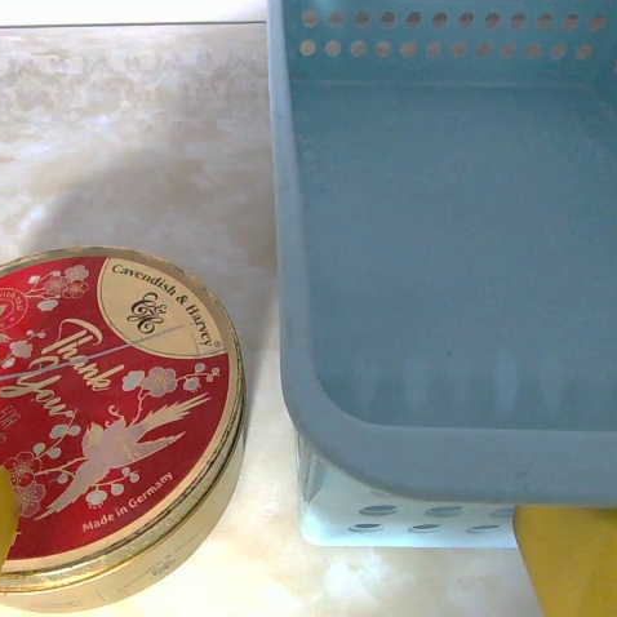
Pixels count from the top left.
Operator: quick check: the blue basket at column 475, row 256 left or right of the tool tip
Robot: right
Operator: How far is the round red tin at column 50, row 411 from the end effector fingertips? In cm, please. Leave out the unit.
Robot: 6.3
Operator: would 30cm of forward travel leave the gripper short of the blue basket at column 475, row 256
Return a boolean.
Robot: false
